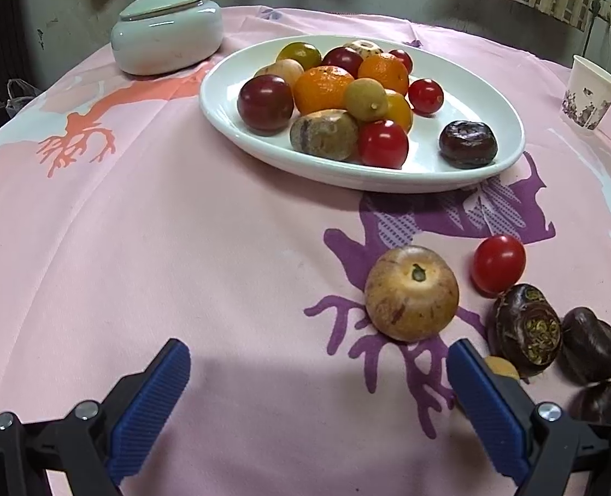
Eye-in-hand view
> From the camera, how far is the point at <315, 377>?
13.0 centimetres.
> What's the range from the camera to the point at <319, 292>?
15.4 centimetres.
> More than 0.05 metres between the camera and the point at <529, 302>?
Yep.
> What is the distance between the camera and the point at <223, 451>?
10.9 centimetres.
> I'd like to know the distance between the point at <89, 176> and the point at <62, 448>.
20.2 centimetres.
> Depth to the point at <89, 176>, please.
20.0 centimetres.
